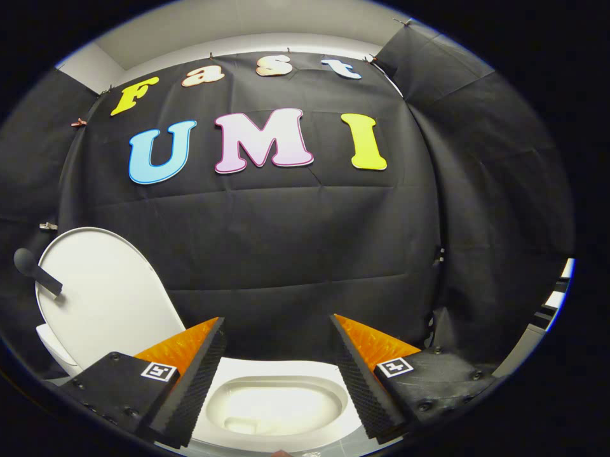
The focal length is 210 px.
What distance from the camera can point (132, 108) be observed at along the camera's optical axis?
57.1 cm

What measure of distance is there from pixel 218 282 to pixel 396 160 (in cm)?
92.2

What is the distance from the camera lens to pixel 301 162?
2.368 ft

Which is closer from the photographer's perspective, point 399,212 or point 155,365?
point 155,365

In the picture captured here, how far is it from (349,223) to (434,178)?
550mm

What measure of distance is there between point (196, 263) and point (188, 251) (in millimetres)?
56

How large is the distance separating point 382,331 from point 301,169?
874 millimetres

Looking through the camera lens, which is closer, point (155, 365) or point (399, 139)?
point (155, 365)

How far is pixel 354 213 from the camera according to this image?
0.754m

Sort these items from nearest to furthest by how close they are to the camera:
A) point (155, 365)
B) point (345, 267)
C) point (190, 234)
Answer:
1. point (155, 365)
2. point (190, 234)
3. point (345, 267)

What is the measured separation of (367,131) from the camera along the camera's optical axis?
777 mm

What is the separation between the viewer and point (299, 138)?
2.377 ft

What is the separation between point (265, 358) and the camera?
0.688m

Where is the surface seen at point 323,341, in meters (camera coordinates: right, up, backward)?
(0.097, -0.543, -0.733)

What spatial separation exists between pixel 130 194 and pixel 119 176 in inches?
5.45

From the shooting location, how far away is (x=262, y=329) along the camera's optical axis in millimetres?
689

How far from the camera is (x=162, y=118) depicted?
616 mm

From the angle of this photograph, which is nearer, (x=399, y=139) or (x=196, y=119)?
(x=196, y=119)

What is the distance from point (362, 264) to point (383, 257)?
0.098 meters

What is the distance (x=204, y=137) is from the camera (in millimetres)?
663

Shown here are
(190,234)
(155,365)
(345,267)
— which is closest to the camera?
(155,365)

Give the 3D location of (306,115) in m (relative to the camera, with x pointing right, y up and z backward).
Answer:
(0.024, 0.543, -0.738)

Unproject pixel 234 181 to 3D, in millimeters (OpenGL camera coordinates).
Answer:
(-245, 192, -680)
